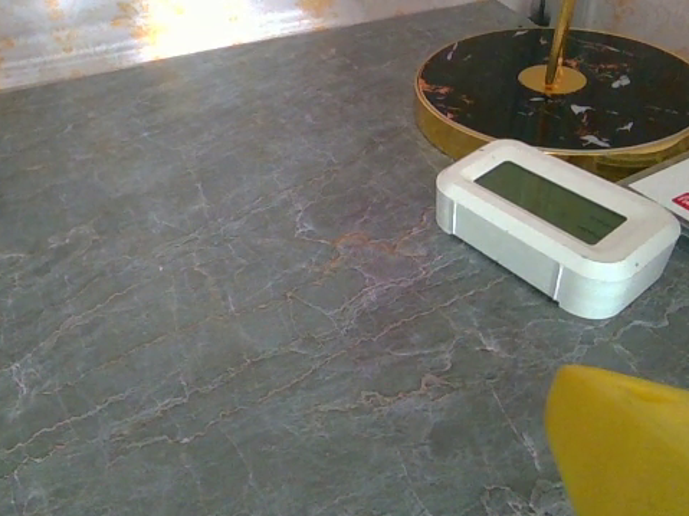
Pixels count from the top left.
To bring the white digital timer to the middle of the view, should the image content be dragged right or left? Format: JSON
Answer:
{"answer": "left"}
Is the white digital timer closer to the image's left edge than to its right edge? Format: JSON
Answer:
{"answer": "no"}
